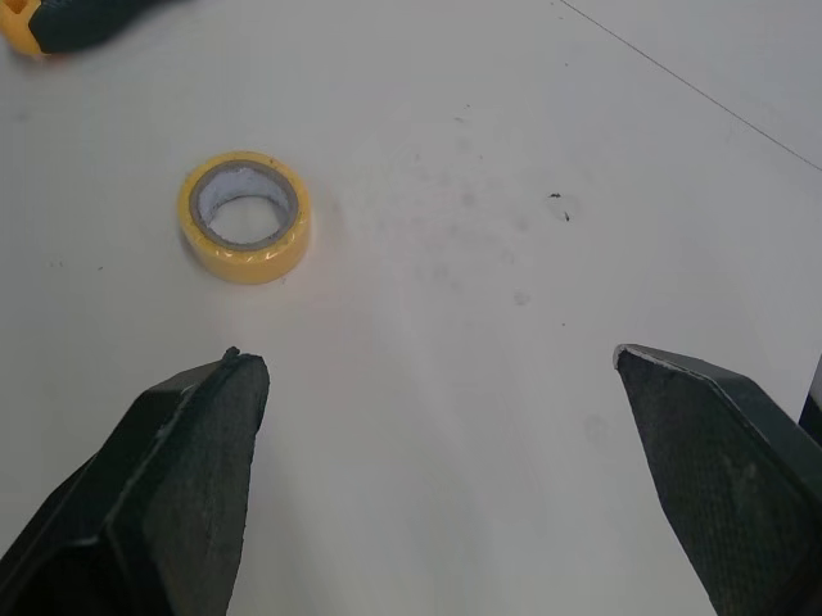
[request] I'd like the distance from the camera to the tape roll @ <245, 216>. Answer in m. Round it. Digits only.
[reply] 0.19
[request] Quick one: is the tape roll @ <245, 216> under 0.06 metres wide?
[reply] Yes
